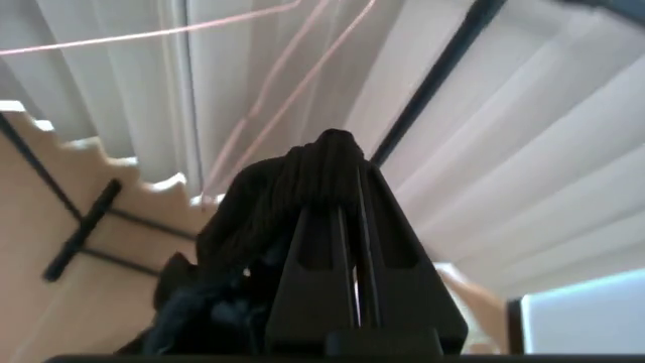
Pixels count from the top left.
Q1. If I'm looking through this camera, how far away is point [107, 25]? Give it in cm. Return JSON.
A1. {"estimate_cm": 73.9}

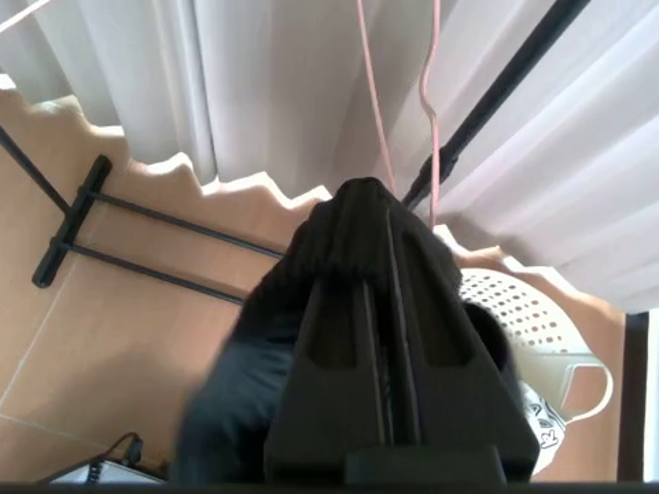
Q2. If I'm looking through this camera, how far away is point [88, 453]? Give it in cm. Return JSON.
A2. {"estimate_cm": 108.6}

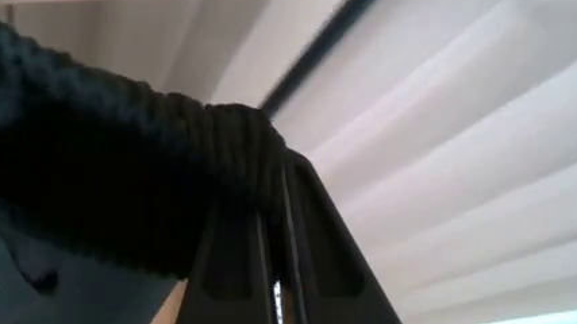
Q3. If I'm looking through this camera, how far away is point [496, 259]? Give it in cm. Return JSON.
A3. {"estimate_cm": 107.7}

